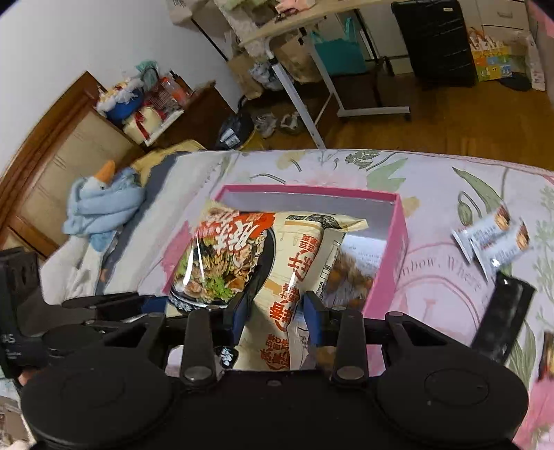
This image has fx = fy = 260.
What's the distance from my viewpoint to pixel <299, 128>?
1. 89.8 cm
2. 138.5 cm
2
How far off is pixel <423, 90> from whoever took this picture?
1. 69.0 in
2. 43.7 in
2
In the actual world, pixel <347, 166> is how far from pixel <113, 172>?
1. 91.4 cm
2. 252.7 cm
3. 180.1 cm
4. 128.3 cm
1
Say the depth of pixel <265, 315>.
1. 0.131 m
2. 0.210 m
1
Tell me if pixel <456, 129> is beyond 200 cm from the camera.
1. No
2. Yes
1
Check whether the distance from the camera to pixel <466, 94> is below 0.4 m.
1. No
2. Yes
1
